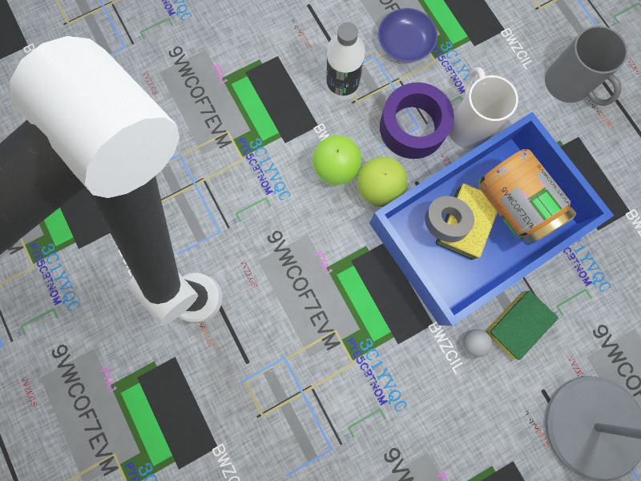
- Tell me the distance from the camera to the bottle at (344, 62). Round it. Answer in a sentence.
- The bottle at (344, 62) has a depth from the camera of 68 centimeters.
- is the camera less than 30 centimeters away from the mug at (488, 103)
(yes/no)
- no
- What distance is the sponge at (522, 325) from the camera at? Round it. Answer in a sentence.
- Measured from the camera, the sponge at (522, 325) is 69 centimeters away.
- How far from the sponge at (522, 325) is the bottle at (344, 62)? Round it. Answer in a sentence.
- As the crow flies, the bottle at (344, 62) to the sponge at (522, 325) is 49 centimeters.
